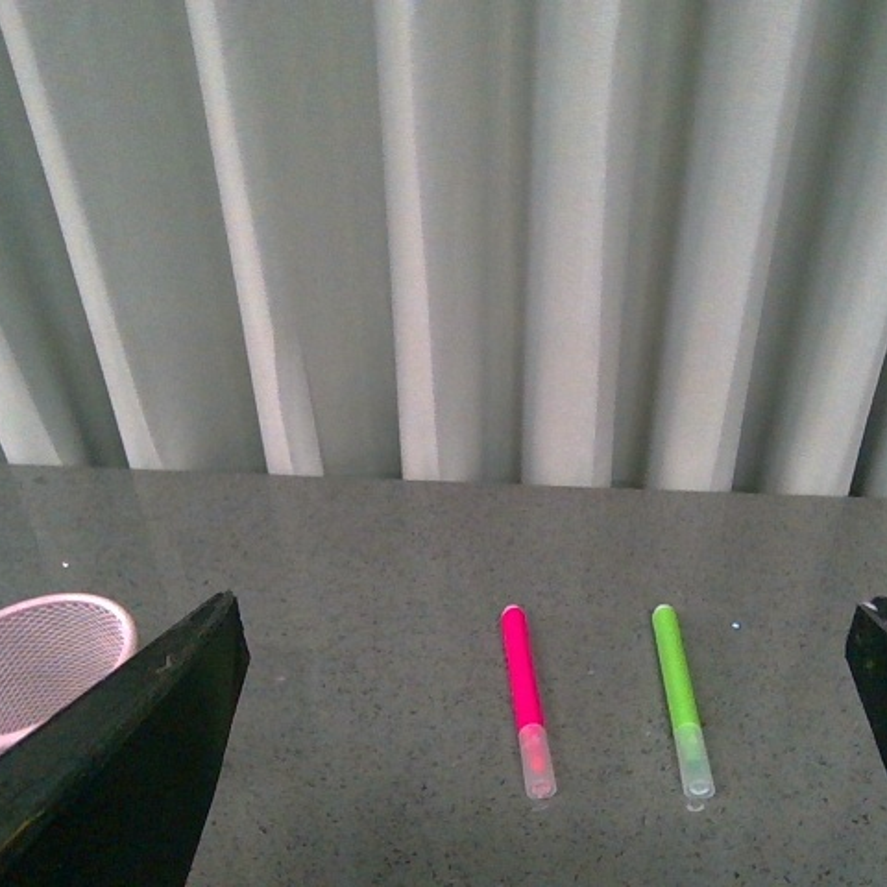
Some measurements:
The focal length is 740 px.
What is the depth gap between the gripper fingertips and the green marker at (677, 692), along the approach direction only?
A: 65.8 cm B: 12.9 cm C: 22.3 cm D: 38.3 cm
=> C
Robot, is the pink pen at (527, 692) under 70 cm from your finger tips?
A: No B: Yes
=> B
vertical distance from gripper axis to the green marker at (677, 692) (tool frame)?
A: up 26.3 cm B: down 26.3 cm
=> B
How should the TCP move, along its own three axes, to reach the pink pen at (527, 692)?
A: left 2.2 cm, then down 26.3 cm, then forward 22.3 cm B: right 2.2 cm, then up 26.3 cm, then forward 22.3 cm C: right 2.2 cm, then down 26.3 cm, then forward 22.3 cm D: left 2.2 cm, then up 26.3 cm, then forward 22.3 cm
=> C
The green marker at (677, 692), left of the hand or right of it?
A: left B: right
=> B
